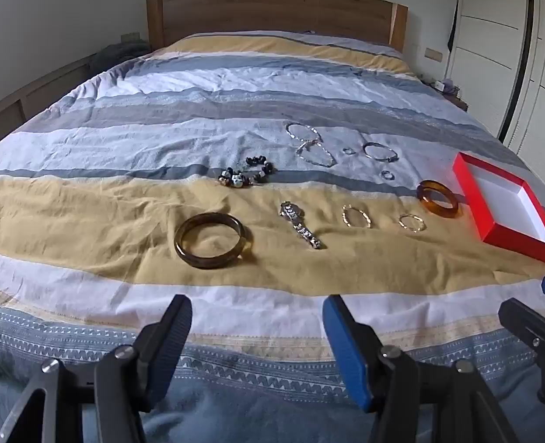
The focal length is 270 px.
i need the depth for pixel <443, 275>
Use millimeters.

260

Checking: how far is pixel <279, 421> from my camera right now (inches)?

5.3

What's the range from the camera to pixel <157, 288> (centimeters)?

22.9

